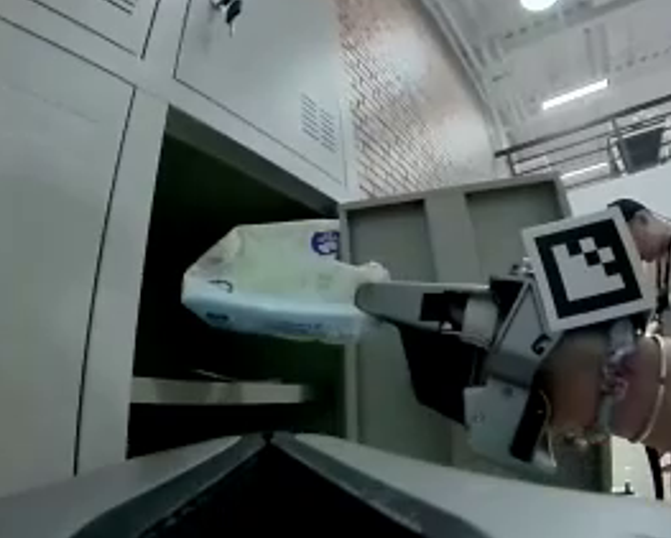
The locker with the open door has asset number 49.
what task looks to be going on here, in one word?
Storing

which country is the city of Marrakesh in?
Morocco

ok so the pack at <266, 286> and point <435, 452>, which one is further away from the camera in this shot
Point <435, 452> is the farther one.

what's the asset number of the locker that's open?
Its asset number is 49.

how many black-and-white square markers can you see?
There is one black-and-white square marker.

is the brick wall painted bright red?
No, the brick is a pale, whitish tan.

